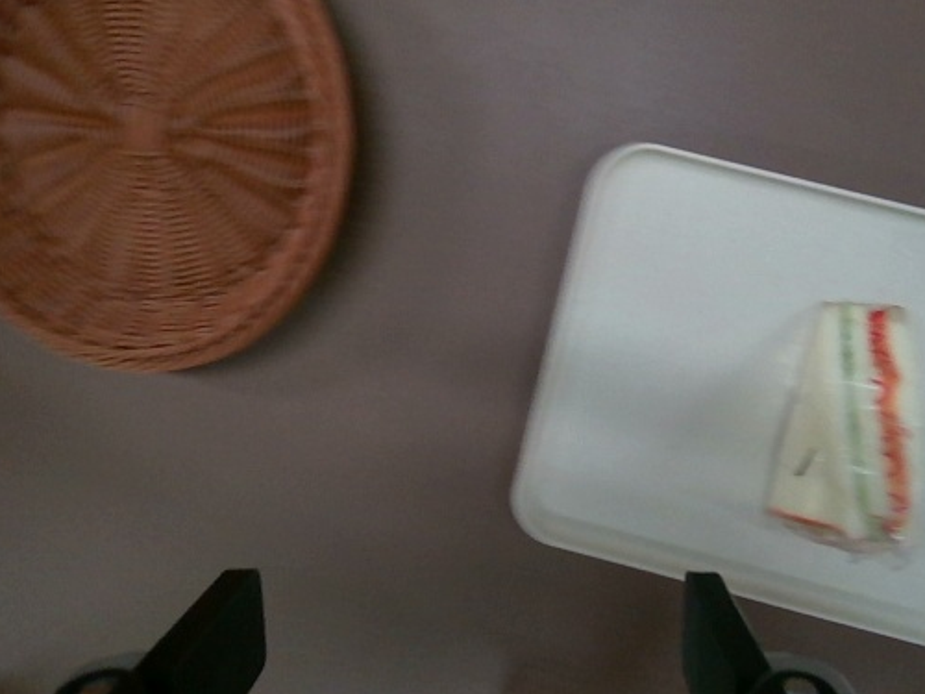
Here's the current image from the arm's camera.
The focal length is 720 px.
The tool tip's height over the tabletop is 30.2 cm.
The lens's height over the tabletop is 44.9 cm.
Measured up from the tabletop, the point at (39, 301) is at 3.4 cm.
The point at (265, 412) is 0.0 cm above the tabletop.
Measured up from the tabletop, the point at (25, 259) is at 2.4 cm.
